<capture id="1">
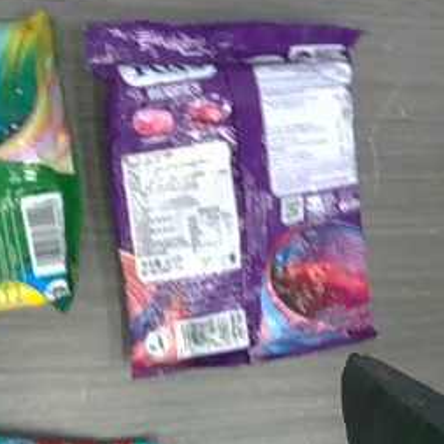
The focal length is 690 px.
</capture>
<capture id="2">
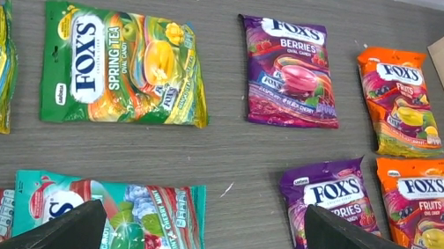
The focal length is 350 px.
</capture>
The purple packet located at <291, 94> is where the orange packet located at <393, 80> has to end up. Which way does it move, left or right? Left.
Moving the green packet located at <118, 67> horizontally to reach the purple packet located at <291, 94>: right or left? Right.
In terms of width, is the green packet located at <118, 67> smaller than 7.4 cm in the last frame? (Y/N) N.
